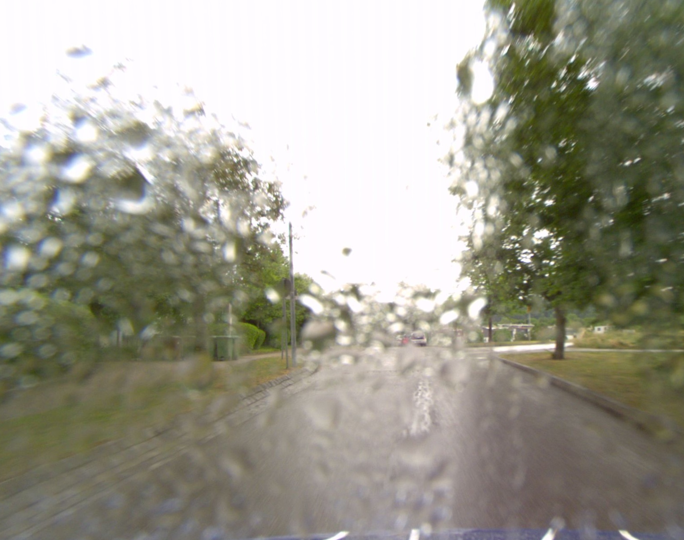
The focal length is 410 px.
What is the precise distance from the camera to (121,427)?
20.2ft

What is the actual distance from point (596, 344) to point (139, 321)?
31.6 meters

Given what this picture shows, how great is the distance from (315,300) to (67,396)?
3229cm

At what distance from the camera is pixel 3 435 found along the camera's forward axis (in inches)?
239

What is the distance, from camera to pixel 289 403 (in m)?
8.70

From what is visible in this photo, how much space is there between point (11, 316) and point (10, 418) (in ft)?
11.5

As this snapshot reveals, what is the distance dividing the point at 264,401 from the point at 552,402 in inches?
237

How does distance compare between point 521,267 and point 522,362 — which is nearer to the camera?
point 522,362

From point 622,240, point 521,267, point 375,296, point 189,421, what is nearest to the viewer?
point 622,240

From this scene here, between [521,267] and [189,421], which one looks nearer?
[189,421]

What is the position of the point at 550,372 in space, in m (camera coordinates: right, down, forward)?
(6.24, 2.98, 10.85)

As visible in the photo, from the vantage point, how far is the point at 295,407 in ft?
27.7

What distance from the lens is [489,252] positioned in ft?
45.8

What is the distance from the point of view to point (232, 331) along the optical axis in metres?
26.8

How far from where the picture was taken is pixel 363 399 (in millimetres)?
8576

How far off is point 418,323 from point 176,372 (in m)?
41.3

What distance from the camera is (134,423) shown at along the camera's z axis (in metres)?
6.33

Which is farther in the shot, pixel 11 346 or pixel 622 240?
pixel 11 346

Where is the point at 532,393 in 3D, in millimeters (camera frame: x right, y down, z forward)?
(4181, 2673, 7977)

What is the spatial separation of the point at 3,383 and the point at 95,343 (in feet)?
12.5

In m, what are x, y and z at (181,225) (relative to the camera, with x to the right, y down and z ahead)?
(-2.62, -0.70, 7.79)

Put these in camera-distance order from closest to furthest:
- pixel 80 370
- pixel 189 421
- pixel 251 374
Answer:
pixel 189 421, pixel 251 374, pixel 80 370

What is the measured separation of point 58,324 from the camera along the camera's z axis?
12.0 meters
